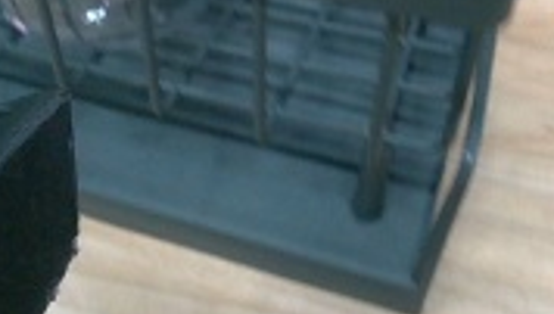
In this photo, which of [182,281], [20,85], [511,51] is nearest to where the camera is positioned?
[182,281]

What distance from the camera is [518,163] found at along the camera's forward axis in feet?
0.732

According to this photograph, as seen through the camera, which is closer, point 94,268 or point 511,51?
point 94,268

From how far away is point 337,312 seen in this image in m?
0.186

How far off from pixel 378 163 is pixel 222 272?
0.059 metres

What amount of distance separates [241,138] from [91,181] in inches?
1.78

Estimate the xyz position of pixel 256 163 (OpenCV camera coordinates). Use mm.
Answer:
(-6, 2, 196)

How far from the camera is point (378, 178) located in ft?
0.552

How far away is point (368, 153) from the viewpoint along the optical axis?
15.9 centimetres

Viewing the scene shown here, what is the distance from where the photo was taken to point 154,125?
0.204 metres

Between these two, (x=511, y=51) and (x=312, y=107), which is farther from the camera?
(x=511, y=51)

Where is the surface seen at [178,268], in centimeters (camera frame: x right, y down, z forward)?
(-2.8, 3.1, 19.4)

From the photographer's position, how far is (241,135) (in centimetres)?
20.0

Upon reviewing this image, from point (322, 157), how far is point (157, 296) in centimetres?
6.0

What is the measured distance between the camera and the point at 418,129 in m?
0.201

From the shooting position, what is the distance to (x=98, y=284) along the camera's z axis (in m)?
0.190
